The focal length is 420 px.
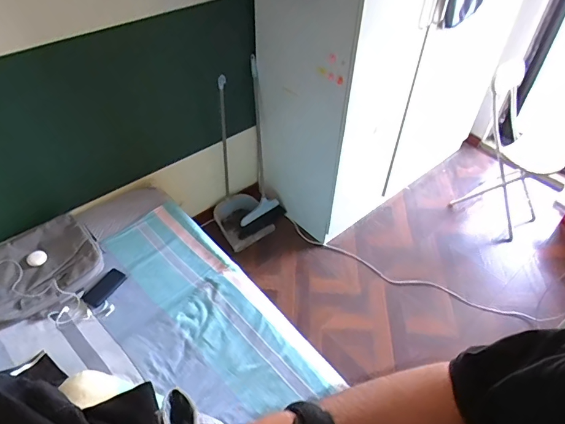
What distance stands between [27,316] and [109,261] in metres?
0.275

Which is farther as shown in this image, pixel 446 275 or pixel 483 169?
pixel 483 169

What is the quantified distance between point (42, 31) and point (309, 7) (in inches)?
41.04

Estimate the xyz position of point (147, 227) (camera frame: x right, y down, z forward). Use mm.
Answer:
(-481, 54, 1493)

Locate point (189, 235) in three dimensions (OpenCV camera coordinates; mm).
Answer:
(-327, 81, 1471)

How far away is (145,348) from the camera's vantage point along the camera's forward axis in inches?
46.70

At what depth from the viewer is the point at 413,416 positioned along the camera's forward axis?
39.3 cm

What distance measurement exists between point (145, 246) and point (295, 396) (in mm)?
718

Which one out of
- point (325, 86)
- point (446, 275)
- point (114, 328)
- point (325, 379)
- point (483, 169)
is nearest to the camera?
point (325, 379)

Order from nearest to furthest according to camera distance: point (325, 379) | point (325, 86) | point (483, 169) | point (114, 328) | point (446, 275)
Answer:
point (325, 379) → point (114, 328) → point (325, 86) → point (446, 275) → point (483, 169)

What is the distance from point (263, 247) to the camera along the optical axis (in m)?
1.977

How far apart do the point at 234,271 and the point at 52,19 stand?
120.2 cm

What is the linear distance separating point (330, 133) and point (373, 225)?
496mm

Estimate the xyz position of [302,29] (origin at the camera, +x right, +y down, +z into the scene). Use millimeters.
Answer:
(72, -659, 1509)

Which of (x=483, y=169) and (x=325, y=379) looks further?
(x=483, y=169)

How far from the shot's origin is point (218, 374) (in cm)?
113.3

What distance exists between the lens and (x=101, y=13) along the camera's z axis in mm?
1631

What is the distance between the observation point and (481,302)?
175.6 cm

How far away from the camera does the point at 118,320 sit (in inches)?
49.86

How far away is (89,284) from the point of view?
1.327 m

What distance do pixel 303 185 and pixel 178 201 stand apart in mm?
596

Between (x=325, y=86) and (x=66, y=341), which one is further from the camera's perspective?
(x=325, y=86)

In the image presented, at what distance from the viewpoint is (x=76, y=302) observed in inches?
51.00
